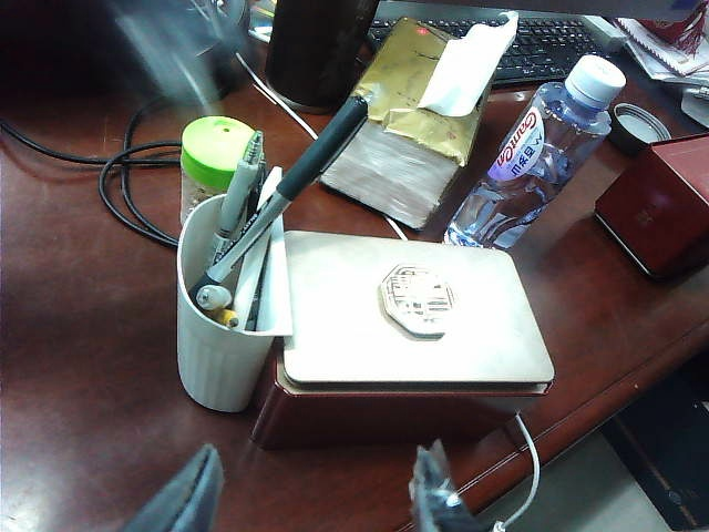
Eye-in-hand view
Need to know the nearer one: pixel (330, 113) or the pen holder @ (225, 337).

The pen holder @ (225, 337)

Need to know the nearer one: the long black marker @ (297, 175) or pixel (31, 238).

The long black marker @ (297, 175)

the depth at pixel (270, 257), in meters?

0.258 m

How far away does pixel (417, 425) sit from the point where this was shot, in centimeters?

29.4 cm

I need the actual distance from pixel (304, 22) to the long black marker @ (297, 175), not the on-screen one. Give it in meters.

0.254 m

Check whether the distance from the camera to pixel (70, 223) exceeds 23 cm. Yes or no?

Yes

